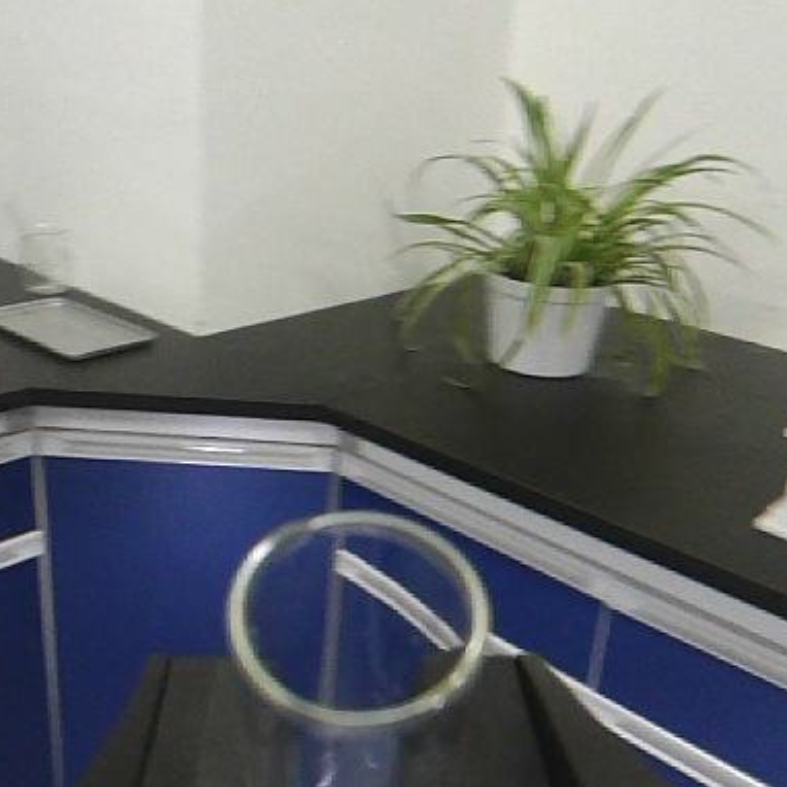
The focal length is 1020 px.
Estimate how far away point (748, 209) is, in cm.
153.5
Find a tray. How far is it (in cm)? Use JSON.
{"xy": [64, 326], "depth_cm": 139.5}
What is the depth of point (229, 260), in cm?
141.6
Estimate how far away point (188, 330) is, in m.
1.431
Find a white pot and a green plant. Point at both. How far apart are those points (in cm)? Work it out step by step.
White pot: at (559, 347), depth ≈ 134.0 cm
Green plant: at (551, 223), depth ≈ 132.0 cm
Offset in the image plane ≈ 15.8 cm
Depth offset = 134.0 - 132.0 = 2.0 cm
Straight-line distance = sqrt(offset in the image plane^2 + depth offset^2) = sqrt(15.8^2 + 2.0^2) = 15.9 cm
